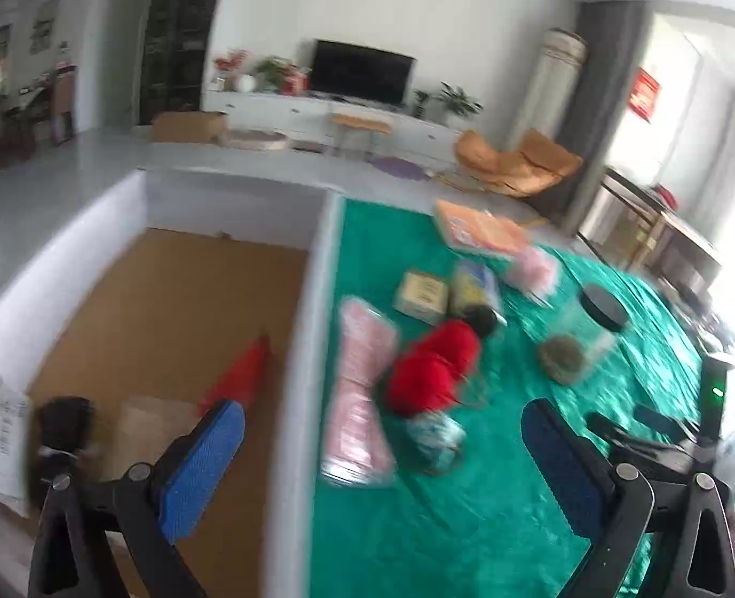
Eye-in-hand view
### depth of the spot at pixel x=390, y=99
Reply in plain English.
232 cm or so.

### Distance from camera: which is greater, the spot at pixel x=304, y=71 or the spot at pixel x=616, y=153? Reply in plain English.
My answer is the spot at pixel x=304, y=71.

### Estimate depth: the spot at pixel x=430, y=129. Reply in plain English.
It's roughly 239 cm from the lens.

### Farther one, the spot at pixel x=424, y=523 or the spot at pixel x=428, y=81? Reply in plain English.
The spot at pixel x=428, y=81.

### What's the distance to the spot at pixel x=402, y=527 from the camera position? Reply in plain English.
The depth is 26 cm.

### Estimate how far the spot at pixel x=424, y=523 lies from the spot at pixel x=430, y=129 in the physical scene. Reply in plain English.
approx 270 cm

